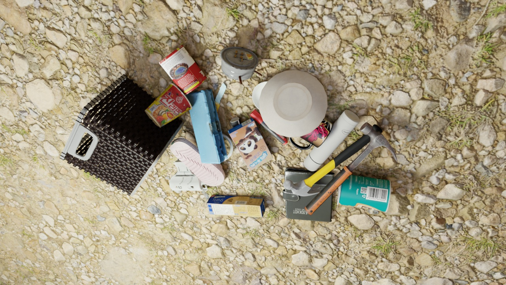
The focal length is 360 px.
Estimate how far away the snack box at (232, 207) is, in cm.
131.8
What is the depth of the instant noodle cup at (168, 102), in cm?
107.9
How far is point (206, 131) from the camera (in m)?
1.115
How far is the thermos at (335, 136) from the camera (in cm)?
107.8
